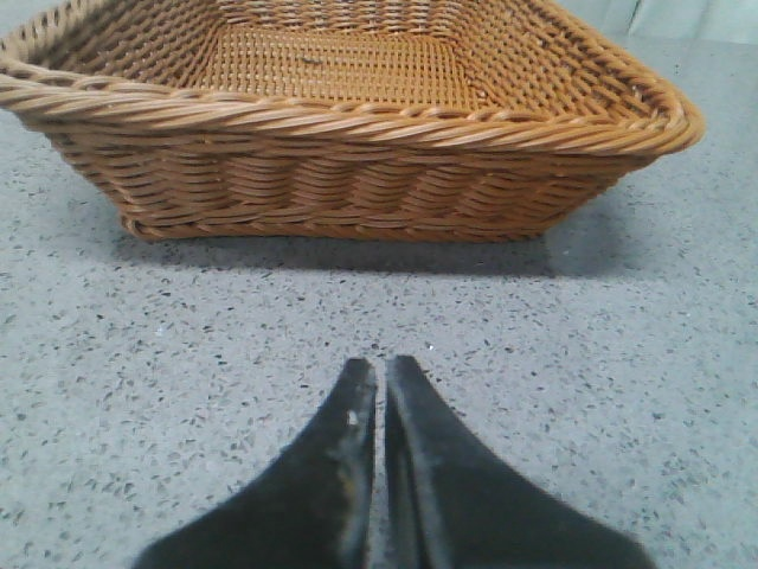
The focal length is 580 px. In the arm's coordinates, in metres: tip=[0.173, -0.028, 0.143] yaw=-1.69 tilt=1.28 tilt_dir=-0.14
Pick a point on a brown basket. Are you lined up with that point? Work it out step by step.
Brown basket: at (374, 119)
Going straight down, the gripper lands at: (356, 528)
Gap right in the image ≈ -0.005 m (as if seen from straight overhead; perspective puts the point's pixel right of the landing spot)
Gap up in the image ≈ 0.091 m
Image right, in the arm's axes = (cos(yaw), sin(yaw)) = (cos(-1.69), sin(-1.69)) = (-0.119, -0.993)
Image up, in the arm's axes = (-sin(yaw), cos(yaw)) = (0.993, -0.119)
Move = gap right × image right + gap up × image up = -0.005 × (-0.119, -0.993) + 0.091 × (0.993, -0.119) = (0.091, -0.006) m
Target = tip + move = (0.173, -0.028) + (0.091, -0.006) = (0.264, -0.034) m
Length of the move = √(0.091² + (-0.006)²) = 0.091 m
Lined up (within 0.02 m)? 0.091 ≥ 0.02, so no
